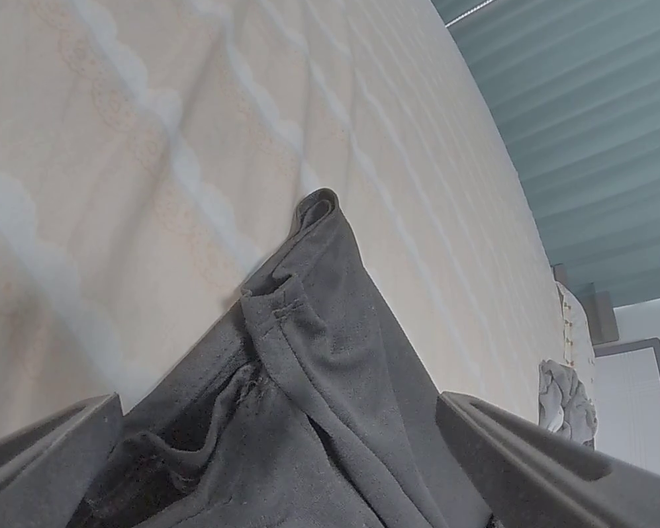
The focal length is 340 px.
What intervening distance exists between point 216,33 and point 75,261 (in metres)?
0.154

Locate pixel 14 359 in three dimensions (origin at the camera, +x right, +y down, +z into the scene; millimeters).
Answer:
(-95, 32, 77)

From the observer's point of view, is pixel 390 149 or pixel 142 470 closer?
pixel 142 470

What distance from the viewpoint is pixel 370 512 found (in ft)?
0.544

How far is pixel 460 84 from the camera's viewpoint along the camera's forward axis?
753 millimetres

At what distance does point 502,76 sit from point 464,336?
1477 mm

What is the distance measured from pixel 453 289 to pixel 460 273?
0.036m

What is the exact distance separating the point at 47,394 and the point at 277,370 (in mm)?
90

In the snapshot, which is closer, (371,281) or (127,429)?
(127,429)

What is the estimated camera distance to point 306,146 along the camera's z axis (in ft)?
0.702

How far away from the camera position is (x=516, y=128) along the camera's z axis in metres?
1.461

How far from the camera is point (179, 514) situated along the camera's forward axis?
99mm

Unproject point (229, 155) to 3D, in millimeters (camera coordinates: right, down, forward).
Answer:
(-50, -55, 163)

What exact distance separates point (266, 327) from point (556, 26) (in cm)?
173.0

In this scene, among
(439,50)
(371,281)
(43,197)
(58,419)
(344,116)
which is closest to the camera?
(58,419)

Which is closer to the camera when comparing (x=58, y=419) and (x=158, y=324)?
(x=58, y=419)

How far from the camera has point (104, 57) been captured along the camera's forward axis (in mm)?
113

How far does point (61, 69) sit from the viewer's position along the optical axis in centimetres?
9.8

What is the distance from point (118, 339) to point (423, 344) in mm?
237

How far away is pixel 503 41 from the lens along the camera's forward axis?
125.5 centimetres

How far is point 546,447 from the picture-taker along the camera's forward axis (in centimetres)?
6.5

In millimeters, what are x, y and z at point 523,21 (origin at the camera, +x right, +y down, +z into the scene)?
(864, -992, 1171)

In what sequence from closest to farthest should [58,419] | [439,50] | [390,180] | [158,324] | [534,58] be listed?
[58,419]
[158,324]
[390,180]
[439,50]
[534,58]
